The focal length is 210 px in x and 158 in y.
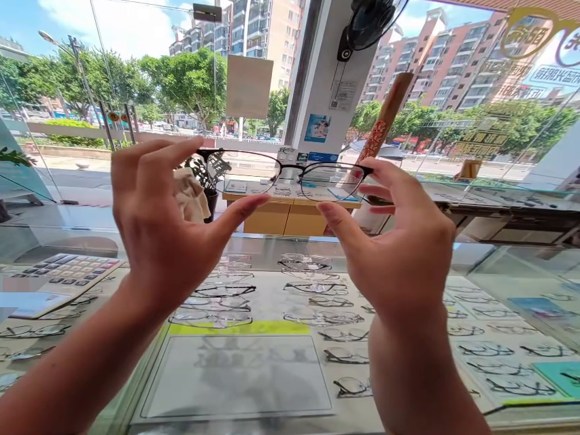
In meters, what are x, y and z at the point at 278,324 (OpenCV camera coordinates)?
(-0.035, 0.405, 0.595)

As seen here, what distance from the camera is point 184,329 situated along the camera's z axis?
1.696 feet

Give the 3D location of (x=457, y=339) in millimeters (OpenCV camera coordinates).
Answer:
(482, 472, 665)

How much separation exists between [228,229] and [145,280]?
0.250 feet

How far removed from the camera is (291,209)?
1.951 m

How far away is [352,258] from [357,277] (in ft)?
0.064

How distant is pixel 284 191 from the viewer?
75.40 inches

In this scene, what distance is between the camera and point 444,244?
5.99 inches

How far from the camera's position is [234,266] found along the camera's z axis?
1.733 feet

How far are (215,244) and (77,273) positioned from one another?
47.6 cm

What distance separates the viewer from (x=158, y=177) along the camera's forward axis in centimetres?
12.0

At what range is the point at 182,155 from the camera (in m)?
0.132

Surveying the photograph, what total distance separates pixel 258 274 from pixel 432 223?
27.41 inches

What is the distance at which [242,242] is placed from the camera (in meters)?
2.265

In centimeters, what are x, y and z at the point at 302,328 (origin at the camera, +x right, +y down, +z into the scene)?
(3.2, 41.1, 59.2)

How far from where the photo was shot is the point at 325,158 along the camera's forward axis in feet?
7.041
